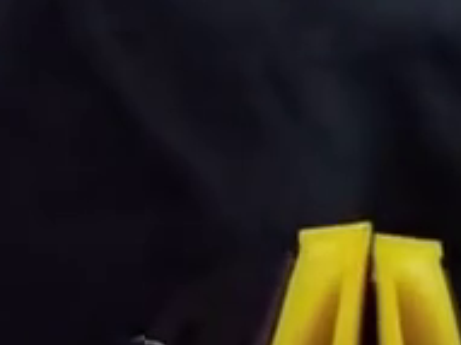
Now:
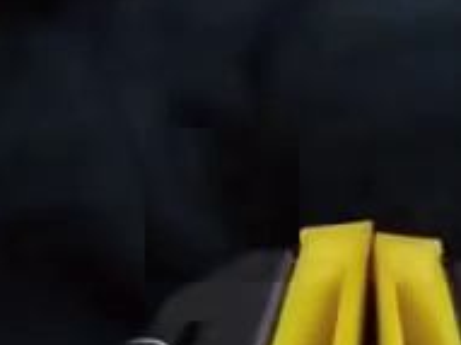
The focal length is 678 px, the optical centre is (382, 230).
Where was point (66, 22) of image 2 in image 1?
out of view
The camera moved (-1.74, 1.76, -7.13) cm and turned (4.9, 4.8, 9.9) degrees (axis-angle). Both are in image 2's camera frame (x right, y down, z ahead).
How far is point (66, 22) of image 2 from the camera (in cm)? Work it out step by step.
In image 1: out of view, so can't triangulate
Estimated depth: about 26.0 cm
